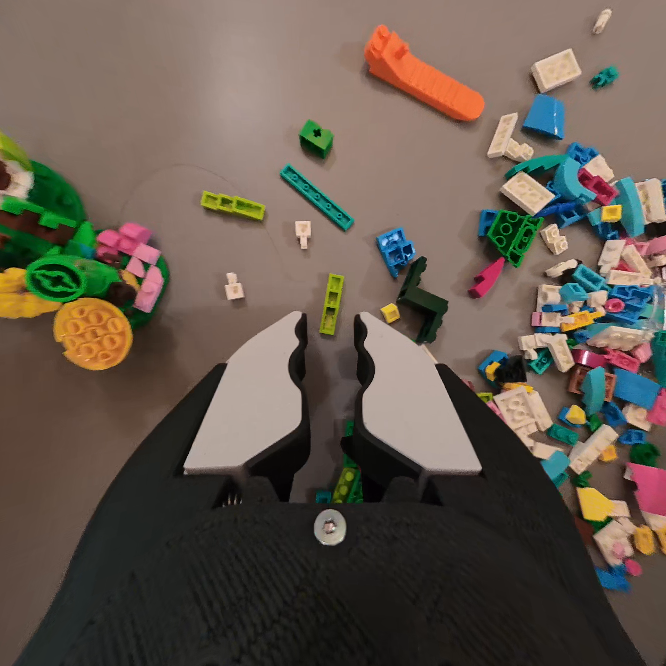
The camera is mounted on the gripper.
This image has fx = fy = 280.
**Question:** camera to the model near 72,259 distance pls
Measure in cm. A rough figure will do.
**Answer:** 10 centimeters.

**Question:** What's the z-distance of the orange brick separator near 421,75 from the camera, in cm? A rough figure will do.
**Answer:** 16 centimeters.

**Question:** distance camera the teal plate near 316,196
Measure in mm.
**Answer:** 156 millimeters.

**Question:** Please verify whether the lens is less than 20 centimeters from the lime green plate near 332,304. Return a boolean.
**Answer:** True

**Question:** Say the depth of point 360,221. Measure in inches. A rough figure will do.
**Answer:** 6 inches.

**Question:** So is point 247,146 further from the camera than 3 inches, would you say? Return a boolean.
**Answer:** True

